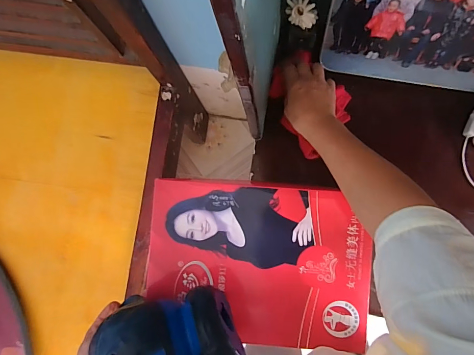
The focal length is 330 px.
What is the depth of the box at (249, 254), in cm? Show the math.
Opposite edges: (146, 266), (371, 266)
Actual size ≈ 34.4 cm
Apparent size = 371 - 146 = 225 px
Distance = focal length × actual size / apparent size = 330 × 34.4 / 225 = 50.5 cm
